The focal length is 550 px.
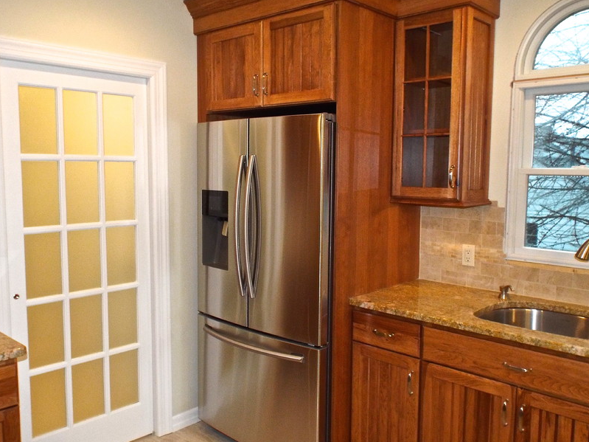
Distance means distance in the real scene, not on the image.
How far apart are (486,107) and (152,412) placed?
2.48 meters

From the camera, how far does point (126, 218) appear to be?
9.83 ft

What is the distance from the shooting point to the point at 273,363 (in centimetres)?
275

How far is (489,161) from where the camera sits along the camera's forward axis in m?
2.85

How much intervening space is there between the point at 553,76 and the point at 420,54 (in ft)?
2.06

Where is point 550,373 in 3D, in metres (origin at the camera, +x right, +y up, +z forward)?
(0.96, -0.57, 2.09)

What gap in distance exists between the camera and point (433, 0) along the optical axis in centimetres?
265

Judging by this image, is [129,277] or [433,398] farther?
[129,277]

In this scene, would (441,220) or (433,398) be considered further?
(441,220)

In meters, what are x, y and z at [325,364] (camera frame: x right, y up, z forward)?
(0.15, -0.68, 2.63)

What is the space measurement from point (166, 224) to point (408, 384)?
1.54m

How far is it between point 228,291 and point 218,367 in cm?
46

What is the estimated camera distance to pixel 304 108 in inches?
112

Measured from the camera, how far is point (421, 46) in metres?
2.77

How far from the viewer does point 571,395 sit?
2.05 meters

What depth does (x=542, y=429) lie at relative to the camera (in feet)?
6.99

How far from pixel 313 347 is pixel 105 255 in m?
1.21

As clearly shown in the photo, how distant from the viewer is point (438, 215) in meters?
3.05

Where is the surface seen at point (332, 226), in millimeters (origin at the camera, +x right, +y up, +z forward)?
(174, -24, 2564)

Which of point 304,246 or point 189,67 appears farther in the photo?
point 189,67

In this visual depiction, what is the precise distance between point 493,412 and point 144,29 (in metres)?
2.52
